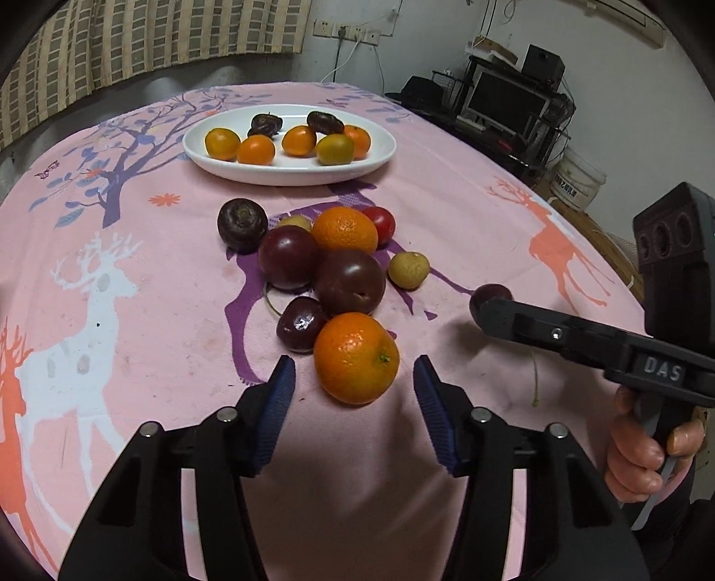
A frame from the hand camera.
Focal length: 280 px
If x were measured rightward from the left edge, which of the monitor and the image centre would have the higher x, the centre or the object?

the object

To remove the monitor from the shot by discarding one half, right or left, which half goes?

right

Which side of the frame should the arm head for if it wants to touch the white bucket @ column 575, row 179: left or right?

right

